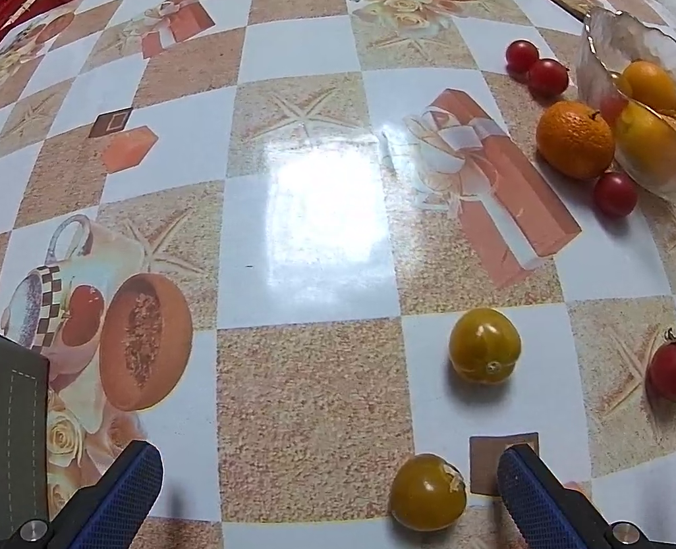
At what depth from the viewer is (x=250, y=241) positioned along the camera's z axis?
0.498ft

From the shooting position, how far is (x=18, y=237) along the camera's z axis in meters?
0.165

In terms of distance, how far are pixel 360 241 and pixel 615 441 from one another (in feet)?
0.400

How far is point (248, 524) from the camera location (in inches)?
4.29

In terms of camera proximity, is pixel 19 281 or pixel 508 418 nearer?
pixel 508 418

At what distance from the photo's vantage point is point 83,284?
14.9 cm

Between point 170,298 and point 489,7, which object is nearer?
point 170,298

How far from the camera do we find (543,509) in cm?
7.3

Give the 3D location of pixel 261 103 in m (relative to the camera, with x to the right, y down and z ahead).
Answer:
(-0.037, -0.085, 0.185)

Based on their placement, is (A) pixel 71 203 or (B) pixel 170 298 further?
(A) pixel 71 203

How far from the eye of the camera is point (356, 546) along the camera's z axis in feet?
0.345

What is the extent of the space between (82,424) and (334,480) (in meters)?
0.097

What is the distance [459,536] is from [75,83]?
331 millimetres

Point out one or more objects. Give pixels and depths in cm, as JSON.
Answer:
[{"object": "yellow tomato", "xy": [427, 492], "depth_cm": 9.6}, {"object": "red tomato", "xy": [673, 364], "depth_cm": 10.7}, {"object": "open grey box", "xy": [21, 405], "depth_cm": 11.0}]

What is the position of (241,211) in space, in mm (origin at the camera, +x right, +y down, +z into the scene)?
(-38, -26, 158)

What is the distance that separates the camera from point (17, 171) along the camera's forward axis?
18.7cm

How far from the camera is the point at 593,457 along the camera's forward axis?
11.2cm

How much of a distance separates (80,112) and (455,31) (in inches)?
9.15
